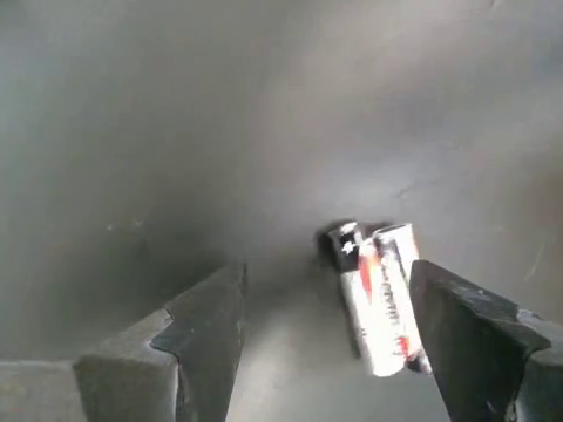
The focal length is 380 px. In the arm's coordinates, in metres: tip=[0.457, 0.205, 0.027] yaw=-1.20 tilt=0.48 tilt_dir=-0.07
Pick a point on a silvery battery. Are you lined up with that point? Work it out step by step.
Silvery battery: at (366, 288)
Spot straight below the gripper: (298, 268)
Error right in the picture ~ 0.023 m
Error up in the picture ~ -0.007 m
Picture right, in the arm's axes = (cos(yaw), sin(yaw)) = (cos(-1.20), sin(-1.20)) = (0.362, -0.932)
Picture up, in the arm's axes = (-sin(yaw), cos(yaw)) = (0.932, 0.362)
Move = error right * picture right + error up * picture up = 0.023 * (0.362, -0.932) + (-0.007) * (0.932, 0.362) = (0.002, -0.024) m
Goal = tip + move = (0.457, 0.205) + (0.002, -0.024) = (0.459, 0.181) m
Distance to move = sqrt(0.002**2 + (-0.024)**2) = 0.024 m
Lined up (within 0.02 m)? 0.024 >= 0.02, so no
